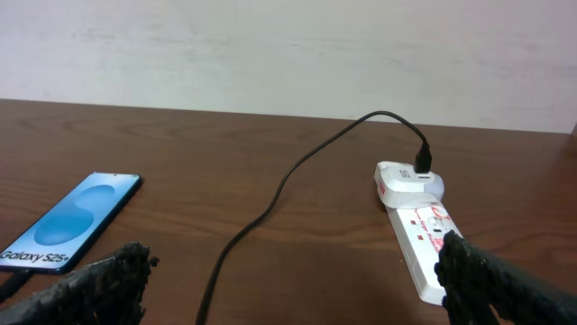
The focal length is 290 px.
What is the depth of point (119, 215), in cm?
34.6
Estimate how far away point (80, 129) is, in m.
0.54
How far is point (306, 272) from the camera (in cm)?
28.6
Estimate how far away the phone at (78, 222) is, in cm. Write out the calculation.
Real size: about 15.3 cm
Opposite edges: (26, 268), (134, 174)
Size in the image = sqrt((134 - 26)^2 + (268 - 174)^2) = 143 px
Depth = focal length * real size / size in the image = 290 * 15.3 / 143 = 31.0 cm
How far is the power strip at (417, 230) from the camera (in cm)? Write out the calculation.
Real size: about 6.3 cm
Opposite edges: (398, 238), (450, 217)
Size in the image = sqrt((450 - 398)^2 + (238 - 217)^2) = 56 px
Depth = focal length * real size / size in the image = 290 * 6.3 / 56 = 32.6 cm
